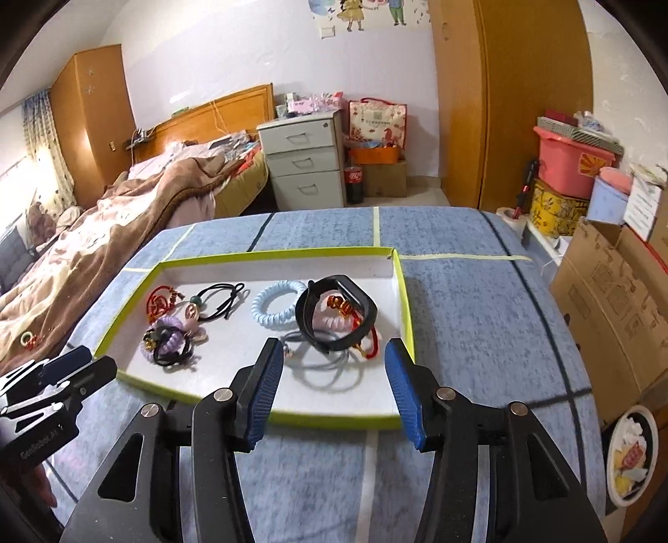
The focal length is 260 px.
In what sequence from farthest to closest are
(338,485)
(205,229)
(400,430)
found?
(205,229), (400,430), (338,485)

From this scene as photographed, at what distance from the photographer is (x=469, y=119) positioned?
0.783 m

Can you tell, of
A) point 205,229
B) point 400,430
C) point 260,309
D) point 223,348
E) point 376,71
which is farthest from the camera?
point 376,71

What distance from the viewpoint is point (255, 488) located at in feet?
0.373

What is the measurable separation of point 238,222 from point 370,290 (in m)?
0.252

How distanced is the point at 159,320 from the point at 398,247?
0.858ft

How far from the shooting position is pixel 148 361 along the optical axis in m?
0.191

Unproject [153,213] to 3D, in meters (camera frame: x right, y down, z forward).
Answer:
(-0.553, -0.208, 0.638)

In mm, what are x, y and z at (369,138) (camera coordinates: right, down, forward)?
(218, -841, 1339)

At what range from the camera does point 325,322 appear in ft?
0.651

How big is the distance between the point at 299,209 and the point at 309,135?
426mm

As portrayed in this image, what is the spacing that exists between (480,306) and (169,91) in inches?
94.56

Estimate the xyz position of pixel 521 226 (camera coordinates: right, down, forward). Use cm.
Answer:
(73.0, -21.0, 78.1)

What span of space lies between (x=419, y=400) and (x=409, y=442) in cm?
8.3

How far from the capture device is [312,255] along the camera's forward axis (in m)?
0.239

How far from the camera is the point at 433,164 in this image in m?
1.517

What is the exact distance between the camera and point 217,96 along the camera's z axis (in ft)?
4.499

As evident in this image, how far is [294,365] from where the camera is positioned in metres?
0.180

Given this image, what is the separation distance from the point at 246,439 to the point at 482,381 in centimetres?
15.8

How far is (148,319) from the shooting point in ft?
0.757

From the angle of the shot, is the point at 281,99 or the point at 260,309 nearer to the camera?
the point at 260,309

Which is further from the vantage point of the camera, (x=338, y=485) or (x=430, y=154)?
(x=430, y=154)

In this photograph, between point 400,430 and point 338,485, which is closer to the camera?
point 338,485
